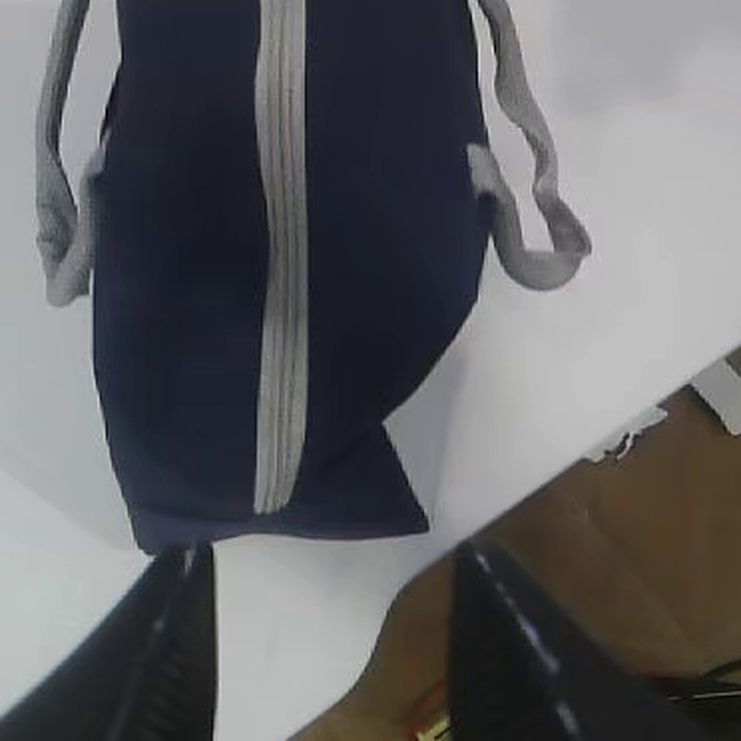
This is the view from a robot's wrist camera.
How far do I shift left or right to line up with the bag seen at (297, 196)? In cm, please. No need to be exact.

Probably 1 cm to the left.

Is the zipper on the gripper's line, within 2.8 cm?

No

After going 10 cm forward, am I still short of the zipper?

Yes

Would the jaws have to travel up or down in the wrist-cam image to be aimed directly at the bag?

I'd say up.

